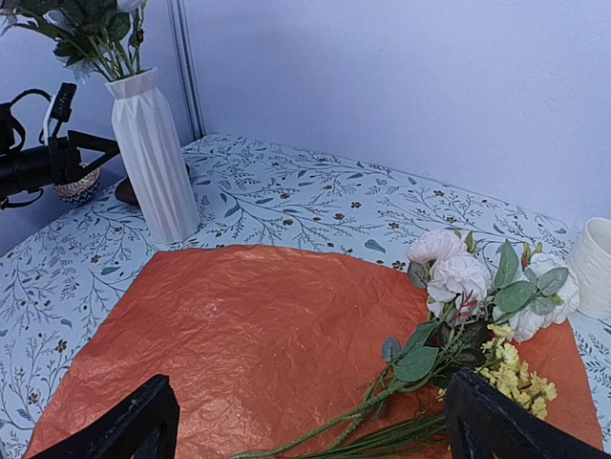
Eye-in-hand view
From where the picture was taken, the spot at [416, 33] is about 42cm away.
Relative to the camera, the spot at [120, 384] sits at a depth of 26cm.
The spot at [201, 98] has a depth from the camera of 78cm.
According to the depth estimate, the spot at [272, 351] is 28cm from the camera.
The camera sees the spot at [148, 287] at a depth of 37cm.
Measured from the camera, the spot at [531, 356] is 25cm away.
